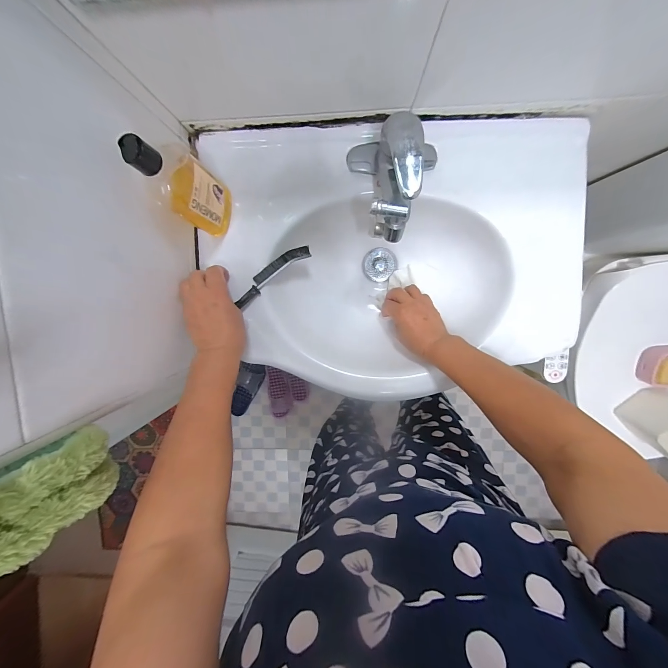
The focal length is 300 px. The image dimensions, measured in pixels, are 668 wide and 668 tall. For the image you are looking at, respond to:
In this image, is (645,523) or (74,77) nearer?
(645,523)

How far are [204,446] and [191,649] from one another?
14.6 centimetres

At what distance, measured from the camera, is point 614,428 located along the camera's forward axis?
74.0cm

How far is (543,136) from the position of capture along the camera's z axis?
42.2cm

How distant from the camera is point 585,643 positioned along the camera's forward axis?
0.521 ft

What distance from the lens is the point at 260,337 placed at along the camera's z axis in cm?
47.0

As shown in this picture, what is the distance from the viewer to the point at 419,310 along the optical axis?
0.482 metres

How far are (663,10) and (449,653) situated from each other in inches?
30.04

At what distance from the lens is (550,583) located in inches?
7.36

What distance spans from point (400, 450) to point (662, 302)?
2.194 ft

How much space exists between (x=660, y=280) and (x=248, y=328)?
83.5 cm

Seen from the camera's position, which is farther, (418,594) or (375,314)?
(375,314)

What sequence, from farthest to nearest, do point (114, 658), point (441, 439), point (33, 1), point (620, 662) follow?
point (441, 439)
point (33, 1)
point (114, 658)
point (620, 662)

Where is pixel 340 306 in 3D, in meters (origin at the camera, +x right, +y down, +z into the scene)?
(0.013, -0.052, 0.554)

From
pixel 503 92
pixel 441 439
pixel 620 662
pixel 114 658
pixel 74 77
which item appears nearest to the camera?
pixel 620 662

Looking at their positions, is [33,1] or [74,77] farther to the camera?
[74,77]

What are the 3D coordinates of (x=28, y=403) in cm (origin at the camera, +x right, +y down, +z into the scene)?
(-23.5, 5.4, 22.7)

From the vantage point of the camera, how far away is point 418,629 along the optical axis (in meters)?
0.190

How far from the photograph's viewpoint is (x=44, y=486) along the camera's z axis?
0.203m

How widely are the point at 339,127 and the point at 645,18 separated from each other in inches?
17.46

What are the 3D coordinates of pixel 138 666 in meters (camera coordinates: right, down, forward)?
(-0.117, 0.200, 0.178)

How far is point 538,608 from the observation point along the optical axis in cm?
17.4

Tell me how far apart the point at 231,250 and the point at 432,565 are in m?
0.457
